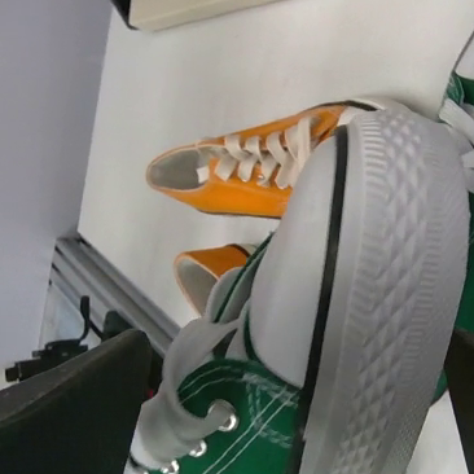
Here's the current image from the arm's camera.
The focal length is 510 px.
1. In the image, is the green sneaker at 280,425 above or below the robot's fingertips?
below
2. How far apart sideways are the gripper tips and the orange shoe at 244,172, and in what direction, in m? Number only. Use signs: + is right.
-0.043
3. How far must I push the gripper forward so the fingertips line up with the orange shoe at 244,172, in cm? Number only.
21.7
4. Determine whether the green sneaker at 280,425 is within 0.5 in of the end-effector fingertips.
no
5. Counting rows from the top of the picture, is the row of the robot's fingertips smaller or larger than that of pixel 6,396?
smaller
